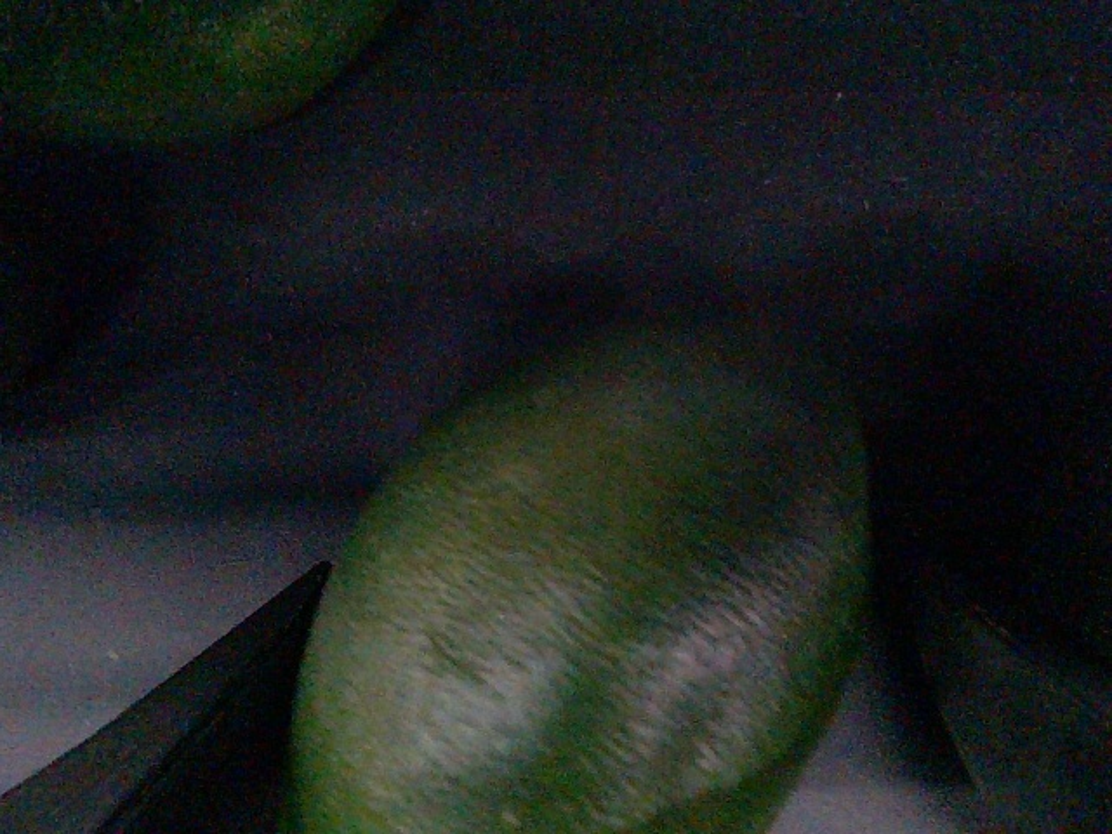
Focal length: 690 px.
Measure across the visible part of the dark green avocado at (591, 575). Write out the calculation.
Physical span: about 5.9 cm
Edge pixels: (332, 575), (869, 575)
Span in the image = 869 - 332 = 537 px
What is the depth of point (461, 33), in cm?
11.9
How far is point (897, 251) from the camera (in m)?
0.109
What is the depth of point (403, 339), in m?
0.113
